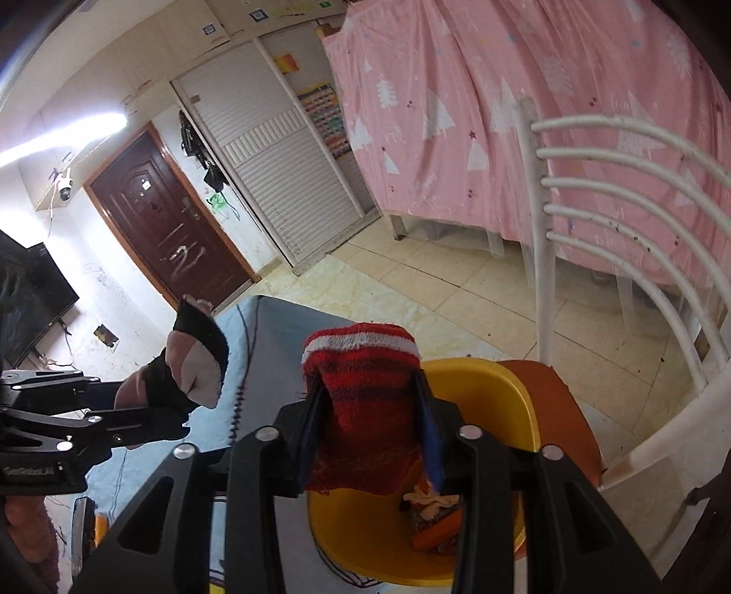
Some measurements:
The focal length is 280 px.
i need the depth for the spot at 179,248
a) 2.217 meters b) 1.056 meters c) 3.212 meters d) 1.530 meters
a
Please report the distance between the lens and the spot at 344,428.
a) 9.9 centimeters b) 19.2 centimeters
a
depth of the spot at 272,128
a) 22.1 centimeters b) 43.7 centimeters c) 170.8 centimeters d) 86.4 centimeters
c
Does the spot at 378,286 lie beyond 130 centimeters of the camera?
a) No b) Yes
b
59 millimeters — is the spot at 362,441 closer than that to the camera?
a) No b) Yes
a
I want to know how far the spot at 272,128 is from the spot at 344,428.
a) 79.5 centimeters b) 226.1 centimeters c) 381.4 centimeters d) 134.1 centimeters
b
